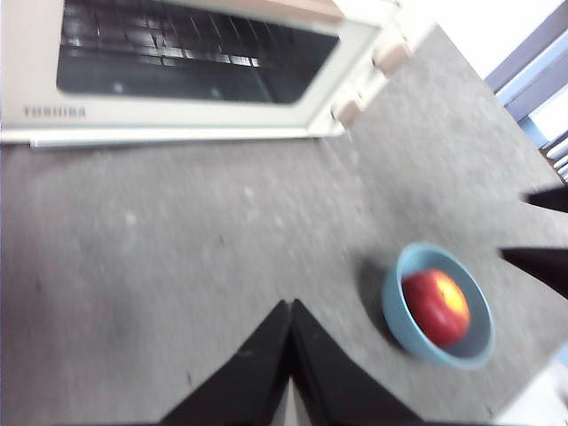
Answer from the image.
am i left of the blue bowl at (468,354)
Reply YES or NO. YES
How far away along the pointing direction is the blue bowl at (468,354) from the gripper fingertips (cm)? Roughly 20.9 cm
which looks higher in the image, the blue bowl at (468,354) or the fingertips The fingertips
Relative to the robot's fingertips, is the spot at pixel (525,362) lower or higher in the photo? Lower
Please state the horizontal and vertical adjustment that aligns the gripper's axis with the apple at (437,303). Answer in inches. Right 5.4 in, then down 5.6 in
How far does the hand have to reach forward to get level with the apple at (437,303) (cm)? Roughly 22.1 cm
